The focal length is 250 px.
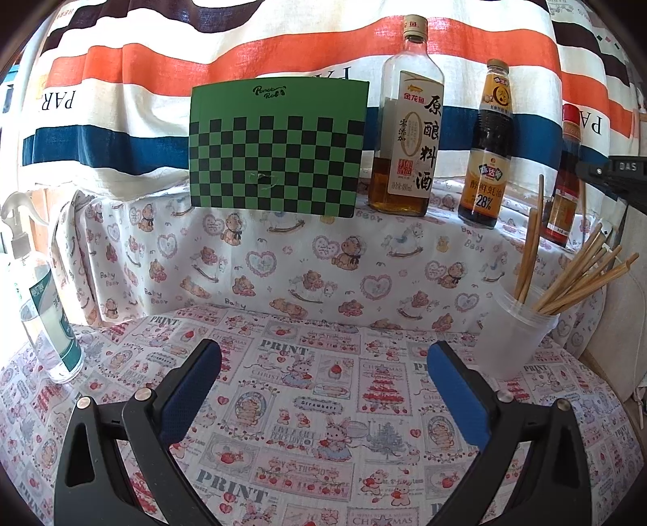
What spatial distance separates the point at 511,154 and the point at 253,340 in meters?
0.41

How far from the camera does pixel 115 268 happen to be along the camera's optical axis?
0.31m

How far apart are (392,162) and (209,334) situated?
0.28 metres

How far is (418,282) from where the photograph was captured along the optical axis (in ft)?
0.92

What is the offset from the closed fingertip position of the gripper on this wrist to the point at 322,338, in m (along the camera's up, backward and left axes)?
(-0.047, -0.158, -0.001)

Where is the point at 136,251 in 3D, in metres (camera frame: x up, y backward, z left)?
(0.027, -0.281, 0.263)

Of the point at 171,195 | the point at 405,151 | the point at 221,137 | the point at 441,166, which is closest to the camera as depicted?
the point at 221,137

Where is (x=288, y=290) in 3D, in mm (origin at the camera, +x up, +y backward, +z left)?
(-24, -290, 40)

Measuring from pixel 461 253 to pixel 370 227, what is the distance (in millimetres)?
115

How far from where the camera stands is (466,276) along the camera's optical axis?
271mm

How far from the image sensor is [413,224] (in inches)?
9.88

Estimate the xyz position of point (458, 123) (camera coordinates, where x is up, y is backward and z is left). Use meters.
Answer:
(0.197, -0.254, -0.183)

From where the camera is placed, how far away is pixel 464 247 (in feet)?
0.83

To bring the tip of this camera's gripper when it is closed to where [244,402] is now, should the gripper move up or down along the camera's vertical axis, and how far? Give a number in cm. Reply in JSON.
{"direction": "down", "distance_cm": 8.5}

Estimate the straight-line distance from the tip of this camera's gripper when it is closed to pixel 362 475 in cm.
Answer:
12.6

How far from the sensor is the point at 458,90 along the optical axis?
0.742 ft

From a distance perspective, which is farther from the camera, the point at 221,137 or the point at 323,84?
the point at 221,137

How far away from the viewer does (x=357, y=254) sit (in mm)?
266

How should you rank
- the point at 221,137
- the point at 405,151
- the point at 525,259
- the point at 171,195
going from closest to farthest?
the point at 525,259, the point at 221,137, the point at 405,151, the point at 171,195

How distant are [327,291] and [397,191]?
138mm

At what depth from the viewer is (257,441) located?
6.33 inches

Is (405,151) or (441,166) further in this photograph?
(441,166)

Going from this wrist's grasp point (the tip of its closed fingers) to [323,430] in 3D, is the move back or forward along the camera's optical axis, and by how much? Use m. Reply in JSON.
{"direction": "forward", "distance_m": 0.048}

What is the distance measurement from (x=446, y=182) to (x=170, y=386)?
1.307ft

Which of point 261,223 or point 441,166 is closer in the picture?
point 261,223

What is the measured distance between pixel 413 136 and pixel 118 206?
0.40m

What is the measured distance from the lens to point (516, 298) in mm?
199
